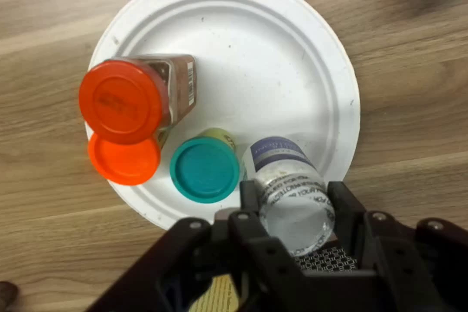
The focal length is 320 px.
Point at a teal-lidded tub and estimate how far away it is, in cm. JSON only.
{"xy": [205, 169], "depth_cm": 22.9}
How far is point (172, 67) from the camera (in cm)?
18.3
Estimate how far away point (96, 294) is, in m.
0.350
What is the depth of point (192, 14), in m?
0.235
